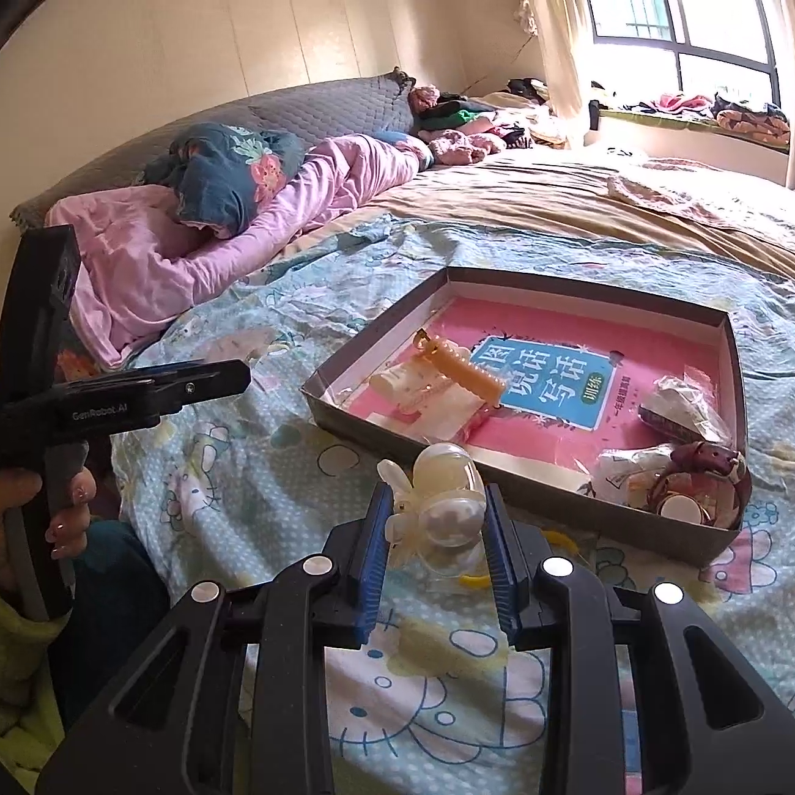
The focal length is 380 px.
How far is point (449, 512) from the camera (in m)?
0.113
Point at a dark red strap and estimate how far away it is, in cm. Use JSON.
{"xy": [714, 464], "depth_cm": 13.0}
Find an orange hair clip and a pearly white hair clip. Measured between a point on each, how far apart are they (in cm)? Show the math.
Orange hair clip: at (464, 370), depth ~ 25.1 cm
Pearly white hair clip: at (443, 507), depth ~ 11.3 cm
Offset across the image ~ 5.7 cm
Depth offset = 25.1 - 11.3 = 13.8 cm
Distance = sqrt(offset across the image**2 + depth offset**2) = sqrt(5.7**2 + 13.8**2) = 14.9 cm
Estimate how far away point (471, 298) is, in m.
0.409
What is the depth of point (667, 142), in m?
1.767
